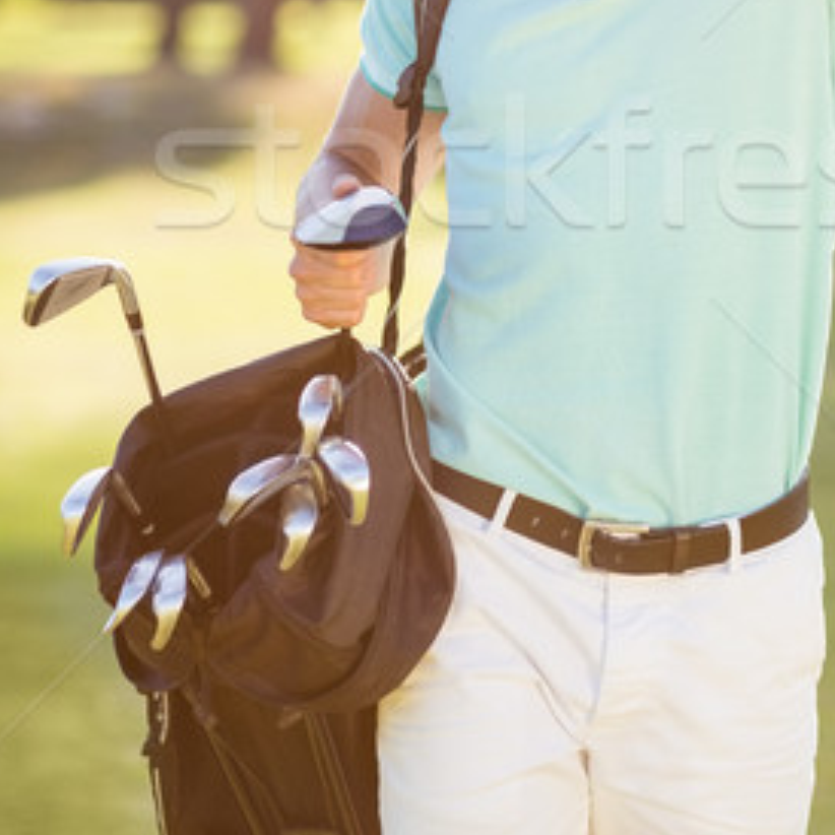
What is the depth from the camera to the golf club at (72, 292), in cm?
257.4
